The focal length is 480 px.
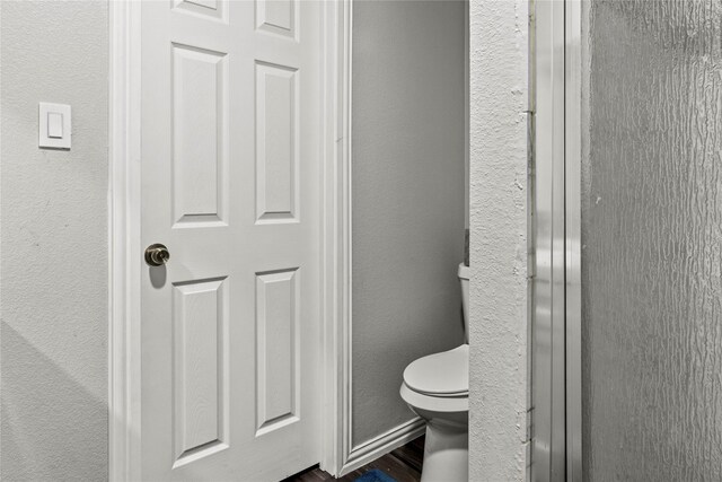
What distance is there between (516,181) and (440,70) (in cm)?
147

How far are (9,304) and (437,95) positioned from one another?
167cm

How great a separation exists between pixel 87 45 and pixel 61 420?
0.95 metres

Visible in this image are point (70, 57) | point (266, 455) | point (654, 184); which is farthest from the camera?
point (266, 455)

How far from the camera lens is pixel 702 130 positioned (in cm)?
56

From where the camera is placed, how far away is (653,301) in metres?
0.61

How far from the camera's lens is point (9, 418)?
1133 mm

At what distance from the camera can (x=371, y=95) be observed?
177cm

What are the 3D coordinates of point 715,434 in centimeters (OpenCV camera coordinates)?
(42, 23, 57)

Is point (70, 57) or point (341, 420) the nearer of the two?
point (70, 57)

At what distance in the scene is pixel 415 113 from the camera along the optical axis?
1.95 m

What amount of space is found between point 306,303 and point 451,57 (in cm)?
128

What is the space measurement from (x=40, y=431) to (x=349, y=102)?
132cm

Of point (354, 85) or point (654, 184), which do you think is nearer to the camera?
point (654, 184)

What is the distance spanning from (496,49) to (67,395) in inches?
50.1

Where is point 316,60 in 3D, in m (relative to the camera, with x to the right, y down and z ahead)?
(-0.16, -0.64, 1.69)

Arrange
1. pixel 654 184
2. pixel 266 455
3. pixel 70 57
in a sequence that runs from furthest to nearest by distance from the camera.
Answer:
pixel 266 455
pixel 70 57
pixel 654 184

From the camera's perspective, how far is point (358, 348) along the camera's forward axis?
1.77 m

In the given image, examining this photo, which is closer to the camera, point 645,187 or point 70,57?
point 645,187

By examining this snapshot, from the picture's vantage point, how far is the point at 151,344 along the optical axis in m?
1.35

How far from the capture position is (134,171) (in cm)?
130

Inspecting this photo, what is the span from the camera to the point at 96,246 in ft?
4.10

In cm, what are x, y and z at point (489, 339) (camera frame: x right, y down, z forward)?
(22, 17, 80)
